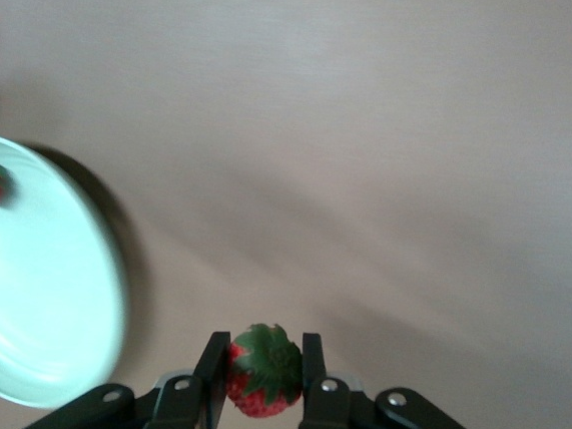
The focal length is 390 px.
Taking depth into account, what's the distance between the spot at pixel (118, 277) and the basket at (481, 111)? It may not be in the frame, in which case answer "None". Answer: None
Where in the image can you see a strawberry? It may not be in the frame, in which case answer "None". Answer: (263, 371)
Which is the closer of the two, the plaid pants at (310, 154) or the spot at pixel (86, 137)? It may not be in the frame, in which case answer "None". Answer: None
